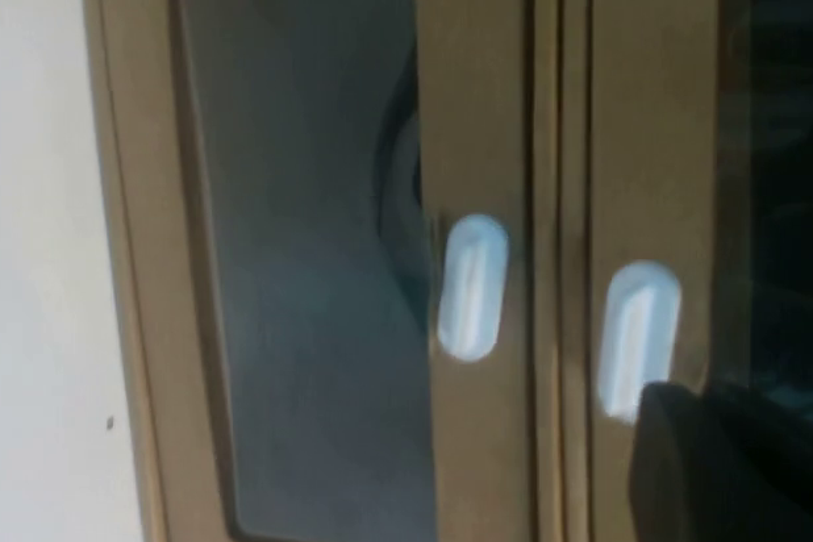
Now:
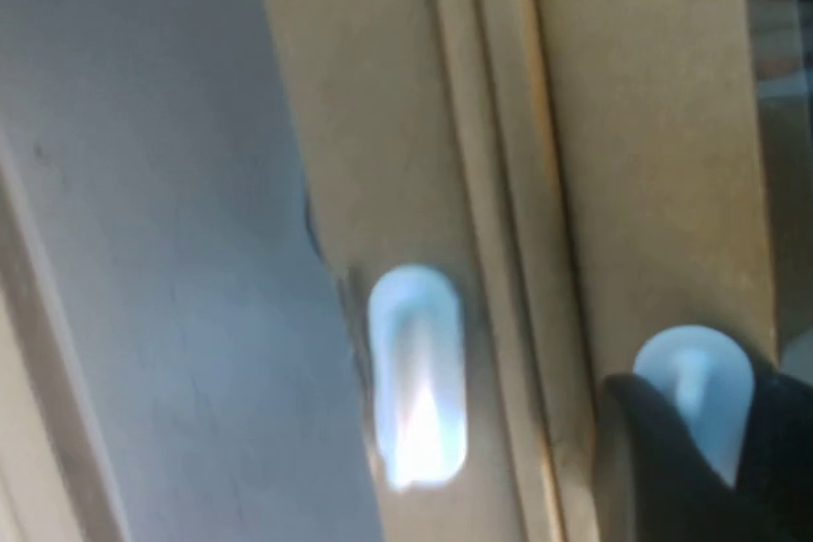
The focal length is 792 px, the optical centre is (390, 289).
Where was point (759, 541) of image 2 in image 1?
on the gripper
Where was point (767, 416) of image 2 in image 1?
on the gripper
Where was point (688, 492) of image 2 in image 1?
on the gripper
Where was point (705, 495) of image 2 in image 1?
on the gripper
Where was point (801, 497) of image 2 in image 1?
on the gripper
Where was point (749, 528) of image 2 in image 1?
on the gripper
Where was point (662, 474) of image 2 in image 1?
on the gripper
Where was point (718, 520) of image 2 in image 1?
on the gripper
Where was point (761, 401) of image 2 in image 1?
on the gripper
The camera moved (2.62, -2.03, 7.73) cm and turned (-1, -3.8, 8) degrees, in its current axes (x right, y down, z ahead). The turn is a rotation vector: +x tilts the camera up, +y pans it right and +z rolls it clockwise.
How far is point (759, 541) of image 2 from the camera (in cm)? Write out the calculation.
Same point in image 1: it moves with the camera, so can't triangulate
Depth ≈ 6.8 cm
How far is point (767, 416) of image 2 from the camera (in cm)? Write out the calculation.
Same point in image 1: it moves with the camera, so can't triangulate
Depth ≈ 10.5 cm
